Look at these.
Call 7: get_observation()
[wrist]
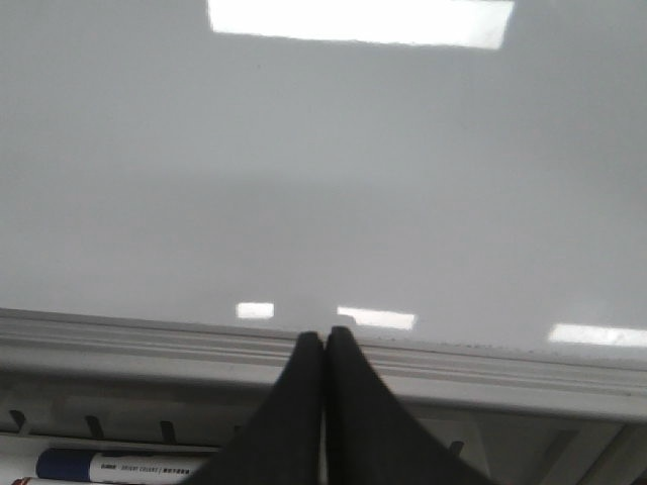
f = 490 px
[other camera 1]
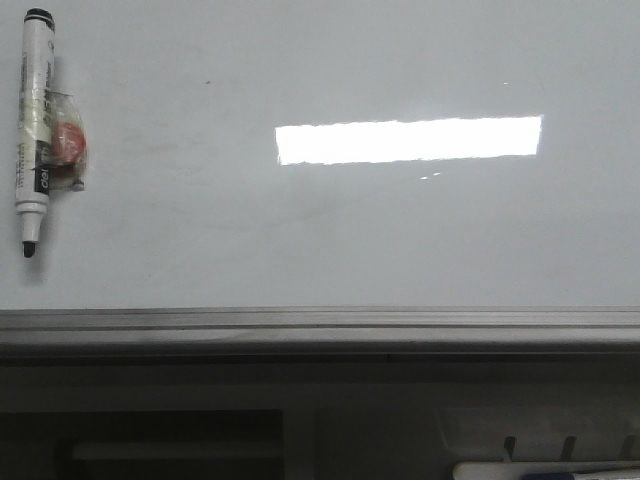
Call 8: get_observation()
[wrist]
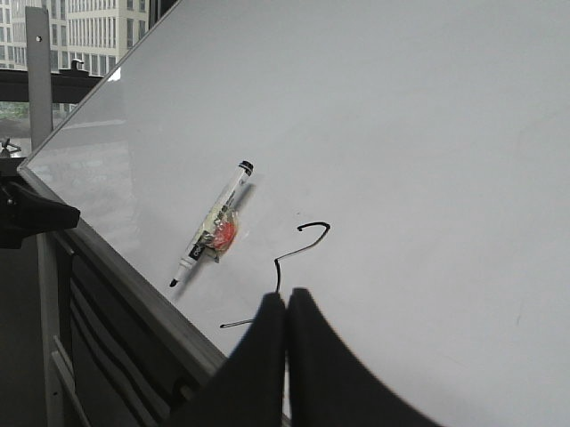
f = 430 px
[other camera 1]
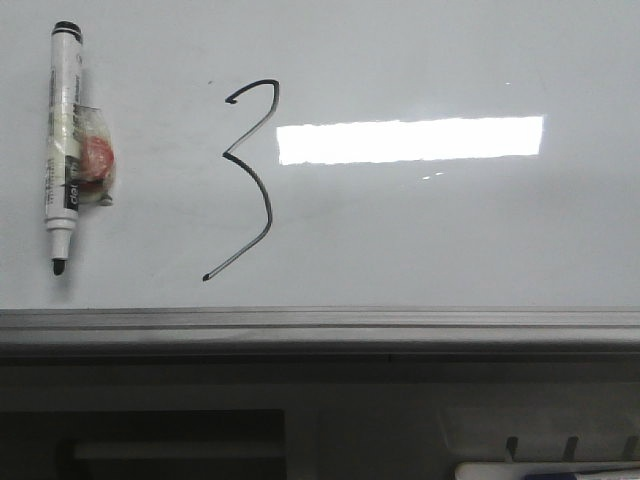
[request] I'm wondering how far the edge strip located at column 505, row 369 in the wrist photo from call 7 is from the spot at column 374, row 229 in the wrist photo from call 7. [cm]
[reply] 6.6 centimetres.
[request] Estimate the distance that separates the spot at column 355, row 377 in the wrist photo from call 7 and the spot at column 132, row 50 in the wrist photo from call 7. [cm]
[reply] 15.0 centimetres.
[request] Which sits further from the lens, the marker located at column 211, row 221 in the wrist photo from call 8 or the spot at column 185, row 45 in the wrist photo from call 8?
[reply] The spot at column 185, row 45 in the wrist photo from call 8.
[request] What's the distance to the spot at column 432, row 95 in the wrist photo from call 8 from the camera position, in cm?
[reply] 39.1 centimetres.
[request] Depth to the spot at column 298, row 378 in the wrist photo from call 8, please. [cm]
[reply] 8.1 centimetres.
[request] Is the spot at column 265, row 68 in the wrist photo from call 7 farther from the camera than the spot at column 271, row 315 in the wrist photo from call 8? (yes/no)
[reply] Yes.
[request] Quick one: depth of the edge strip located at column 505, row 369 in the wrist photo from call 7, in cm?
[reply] 16.8 centimetres.
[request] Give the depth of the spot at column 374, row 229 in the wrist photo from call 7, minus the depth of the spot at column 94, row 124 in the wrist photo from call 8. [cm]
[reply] -59.0 centimetres.
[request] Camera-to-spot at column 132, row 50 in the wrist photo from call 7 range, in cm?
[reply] 18.1 centimetres.
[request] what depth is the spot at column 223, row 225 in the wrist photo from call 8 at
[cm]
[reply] 41.4 centimetres.
